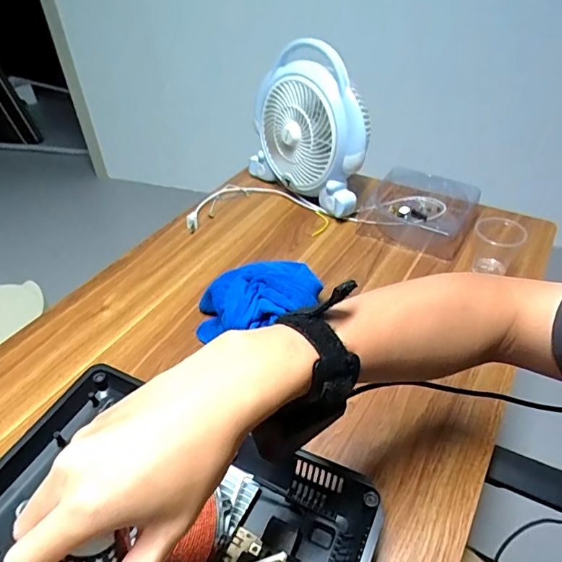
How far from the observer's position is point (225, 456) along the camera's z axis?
0.244m

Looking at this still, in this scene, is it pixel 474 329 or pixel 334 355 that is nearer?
pixel 334 355

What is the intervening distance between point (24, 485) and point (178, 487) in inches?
11.67

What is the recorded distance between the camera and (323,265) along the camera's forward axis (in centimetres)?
72.6

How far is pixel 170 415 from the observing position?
0.241 meters

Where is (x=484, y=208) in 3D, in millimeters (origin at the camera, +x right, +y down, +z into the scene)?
(376, -134, 850)

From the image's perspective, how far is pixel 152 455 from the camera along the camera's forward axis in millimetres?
227

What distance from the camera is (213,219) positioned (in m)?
0.858

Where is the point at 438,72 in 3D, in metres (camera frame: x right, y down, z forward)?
(0.182, -0.241, 0.533)

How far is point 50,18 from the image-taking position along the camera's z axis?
2300mm

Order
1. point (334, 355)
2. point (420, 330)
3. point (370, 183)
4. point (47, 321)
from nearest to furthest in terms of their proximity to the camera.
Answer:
1. point (334, 355)
2. point (420, 330)
3. point (47, 321)
4. point (370, 183)

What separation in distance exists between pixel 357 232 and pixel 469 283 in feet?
1.509

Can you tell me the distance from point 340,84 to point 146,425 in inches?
27.13

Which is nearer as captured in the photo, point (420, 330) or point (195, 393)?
point (195, 393)

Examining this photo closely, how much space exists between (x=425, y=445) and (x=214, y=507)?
23.3cm

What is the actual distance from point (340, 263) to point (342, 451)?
12.71 inches

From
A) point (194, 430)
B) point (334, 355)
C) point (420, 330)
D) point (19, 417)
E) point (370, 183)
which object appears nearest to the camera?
point (194, 430)

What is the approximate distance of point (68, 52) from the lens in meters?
2.338

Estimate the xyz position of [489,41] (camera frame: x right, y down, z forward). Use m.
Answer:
(0.180, -0.207, 0.397)

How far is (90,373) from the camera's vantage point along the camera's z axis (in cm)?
51.4

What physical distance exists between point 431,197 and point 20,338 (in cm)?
72.1

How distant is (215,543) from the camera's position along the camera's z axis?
380 millimetres

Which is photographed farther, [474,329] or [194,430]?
[474,329]
